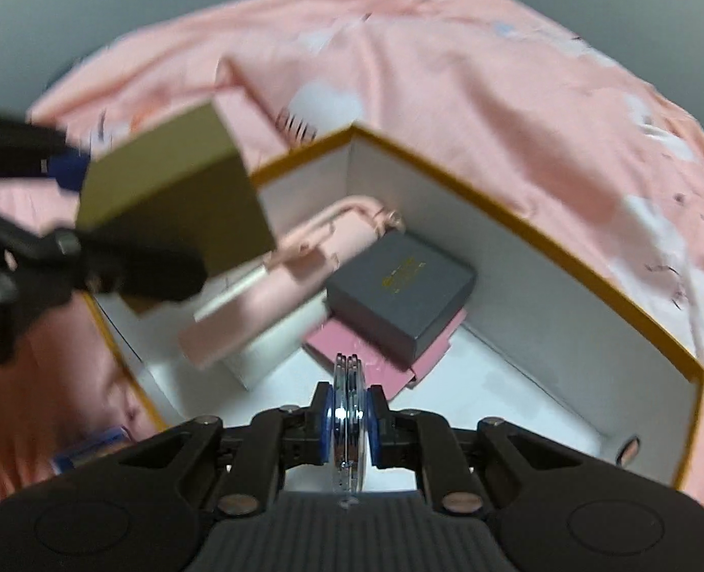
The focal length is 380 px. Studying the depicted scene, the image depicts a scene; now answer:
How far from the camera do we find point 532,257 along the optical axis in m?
0.210

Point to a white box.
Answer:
(266, 357)

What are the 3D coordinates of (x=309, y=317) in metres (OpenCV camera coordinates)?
(-0.029, 0.022, 0.266)

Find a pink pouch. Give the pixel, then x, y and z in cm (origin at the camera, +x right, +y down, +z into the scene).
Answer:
[307, 250], at (-2.7, -2.2, 23.2)

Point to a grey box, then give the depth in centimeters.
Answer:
(403, 291), 24.2 centimeters

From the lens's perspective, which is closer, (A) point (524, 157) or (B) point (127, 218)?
(B) point (127, 218)

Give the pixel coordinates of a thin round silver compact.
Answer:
[348,378]

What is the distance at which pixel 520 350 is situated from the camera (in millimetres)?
259

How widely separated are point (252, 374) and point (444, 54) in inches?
13.19

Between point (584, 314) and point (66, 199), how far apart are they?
1.207 ft

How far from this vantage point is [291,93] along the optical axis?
30.9 centimetres

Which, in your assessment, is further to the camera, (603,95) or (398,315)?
(603,95)

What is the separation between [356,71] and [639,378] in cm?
33.4

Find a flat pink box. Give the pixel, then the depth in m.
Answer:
(382, 363), 0.250 m

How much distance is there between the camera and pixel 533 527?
0.150ft

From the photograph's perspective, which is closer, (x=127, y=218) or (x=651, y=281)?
(x=127, y=218)

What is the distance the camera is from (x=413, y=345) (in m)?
0.222

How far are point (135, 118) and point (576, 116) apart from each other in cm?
43.6

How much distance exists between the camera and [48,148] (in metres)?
0.112

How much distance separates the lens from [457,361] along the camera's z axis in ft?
0.893

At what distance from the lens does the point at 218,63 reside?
0.331m

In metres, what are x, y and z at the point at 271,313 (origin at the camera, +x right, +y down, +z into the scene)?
(-0.051, 0.017, 0.236)

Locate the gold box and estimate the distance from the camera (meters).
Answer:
(169,189), 0.101 meters
